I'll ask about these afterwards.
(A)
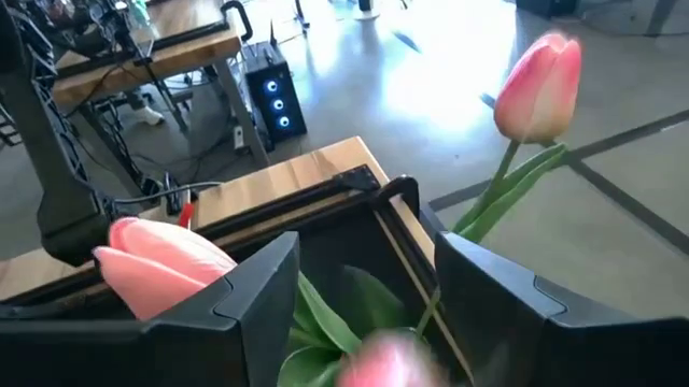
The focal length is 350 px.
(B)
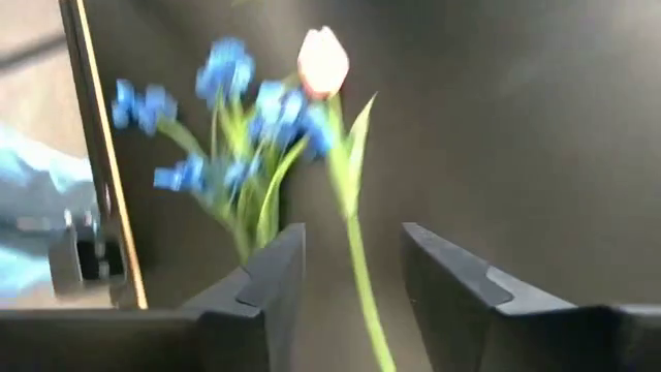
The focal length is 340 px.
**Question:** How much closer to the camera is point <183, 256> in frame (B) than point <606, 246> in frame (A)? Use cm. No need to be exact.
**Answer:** 102

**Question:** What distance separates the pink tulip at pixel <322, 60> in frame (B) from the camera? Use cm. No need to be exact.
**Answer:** 28

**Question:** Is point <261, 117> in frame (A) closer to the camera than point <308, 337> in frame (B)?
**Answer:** no

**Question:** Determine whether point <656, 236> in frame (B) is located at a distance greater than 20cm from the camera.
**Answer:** yes

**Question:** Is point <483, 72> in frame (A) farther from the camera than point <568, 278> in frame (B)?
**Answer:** yes

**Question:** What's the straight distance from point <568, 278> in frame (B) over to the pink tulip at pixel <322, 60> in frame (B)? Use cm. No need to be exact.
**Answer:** 25

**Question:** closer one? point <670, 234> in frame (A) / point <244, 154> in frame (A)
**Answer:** point <670, 234> in frame (A)

